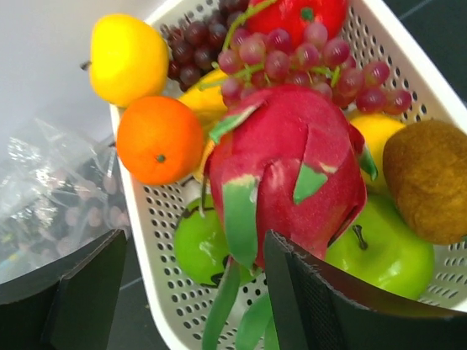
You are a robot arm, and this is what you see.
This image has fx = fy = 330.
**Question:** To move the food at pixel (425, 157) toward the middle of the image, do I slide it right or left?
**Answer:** left

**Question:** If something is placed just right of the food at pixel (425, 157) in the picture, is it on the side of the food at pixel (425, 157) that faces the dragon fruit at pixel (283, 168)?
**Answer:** no

